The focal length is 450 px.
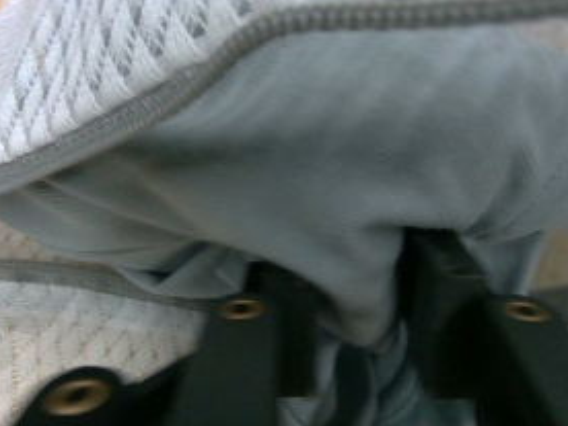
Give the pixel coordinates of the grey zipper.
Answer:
(188, 75)

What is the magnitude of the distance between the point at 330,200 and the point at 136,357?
0.065m

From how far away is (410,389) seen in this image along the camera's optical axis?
0.096m

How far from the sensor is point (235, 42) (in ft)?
0.209

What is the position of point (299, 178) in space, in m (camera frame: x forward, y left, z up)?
(0.078, -0.003, 0.006)

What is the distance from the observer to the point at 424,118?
75mm

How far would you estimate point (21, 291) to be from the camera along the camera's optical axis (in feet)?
0.397

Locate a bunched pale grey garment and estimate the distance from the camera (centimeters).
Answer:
(373, 171), 7.8 centimeters

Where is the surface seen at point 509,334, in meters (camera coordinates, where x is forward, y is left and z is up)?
(0.061, -0.032, -0.017)

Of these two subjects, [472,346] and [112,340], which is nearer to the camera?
[472,346]

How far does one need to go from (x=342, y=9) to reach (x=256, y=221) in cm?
3.8

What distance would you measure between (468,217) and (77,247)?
0.082 metres

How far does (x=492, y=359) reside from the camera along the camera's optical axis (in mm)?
63

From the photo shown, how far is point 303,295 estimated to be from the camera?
77 millimetres

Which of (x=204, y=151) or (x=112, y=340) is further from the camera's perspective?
(x=112, y=340)

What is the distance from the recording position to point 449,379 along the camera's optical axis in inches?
2.87

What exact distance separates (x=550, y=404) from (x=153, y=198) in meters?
0.072

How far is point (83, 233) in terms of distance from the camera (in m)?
0.098
